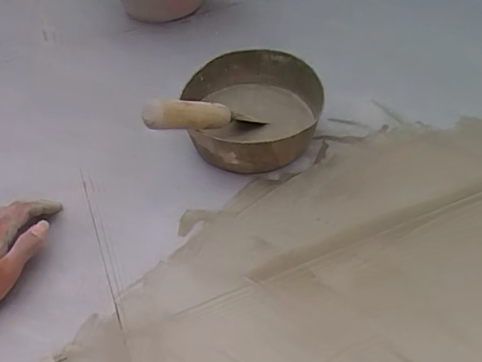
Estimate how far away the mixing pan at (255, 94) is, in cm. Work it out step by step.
Edges: (180, 99), (324, 99)
True size ~ 19.5 cm
Size in pixels = 324 - 180 = 144 px
Focal length ~ 470 px
Depth = focal length * true size / size in pixels = 470 * 19.5 / 144 = 63.6 cm
